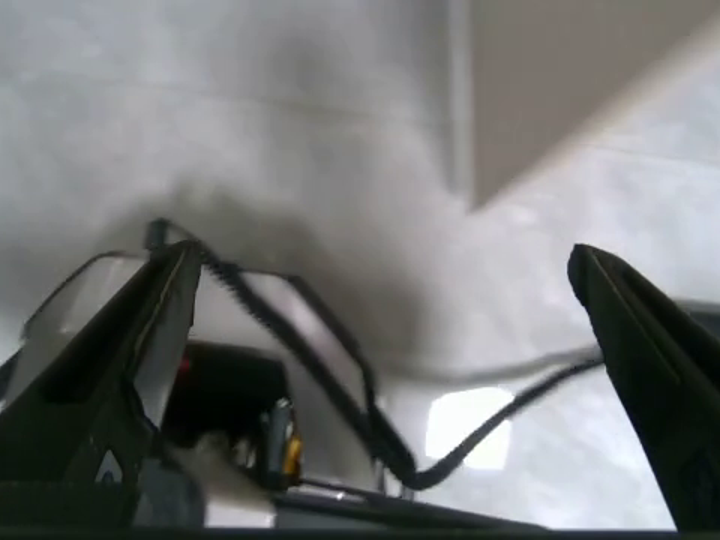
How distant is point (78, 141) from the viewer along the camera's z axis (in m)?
0.863

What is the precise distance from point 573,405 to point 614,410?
0.195ft

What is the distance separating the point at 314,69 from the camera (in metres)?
0.824

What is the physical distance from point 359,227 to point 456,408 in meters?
0.331

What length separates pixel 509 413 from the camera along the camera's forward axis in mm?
779

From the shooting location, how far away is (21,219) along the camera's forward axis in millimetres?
868

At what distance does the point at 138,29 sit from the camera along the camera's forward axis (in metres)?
0.852

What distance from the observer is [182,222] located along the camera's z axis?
83.4 centimetres

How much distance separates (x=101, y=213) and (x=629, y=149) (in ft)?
2.918

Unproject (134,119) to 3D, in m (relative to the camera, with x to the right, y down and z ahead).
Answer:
(-0.398, -0.266, 0.855)

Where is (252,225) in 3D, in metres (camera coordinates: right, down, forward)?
(-0.180, -0.074, 0.821)

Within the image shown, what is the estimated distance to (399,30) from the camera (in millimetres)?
811

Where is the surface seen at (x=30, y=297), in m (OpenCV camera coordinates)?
(-0.582, 0.049, 0.852)

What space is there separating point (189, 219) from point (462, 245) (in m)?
0.459

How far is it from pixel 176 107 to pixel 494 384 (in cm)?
71.0

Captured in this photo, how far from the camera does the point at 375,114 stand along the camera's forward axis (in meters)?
0.811

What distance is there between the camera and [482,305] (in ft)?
2.571

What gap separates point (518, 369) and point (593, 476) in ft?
0.653
